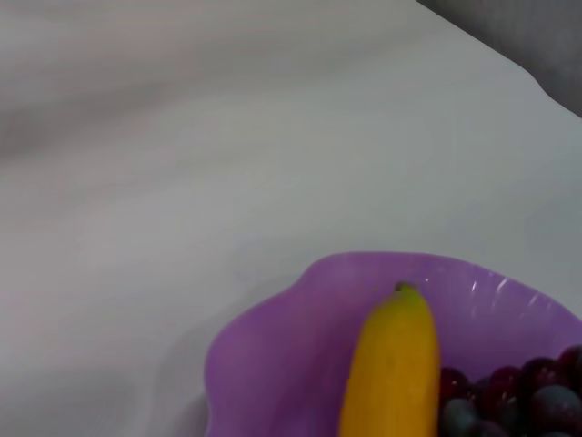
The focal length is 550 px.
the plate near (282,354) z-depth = 25 centimeters
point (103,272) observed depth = 30 centimeters
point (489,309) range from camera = 28 centimeters
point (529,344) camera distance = 27 centimeters
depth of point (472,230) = 39 centimeters
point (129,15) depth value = 51 centimeters
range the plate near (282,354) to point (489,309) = 11 centimeters
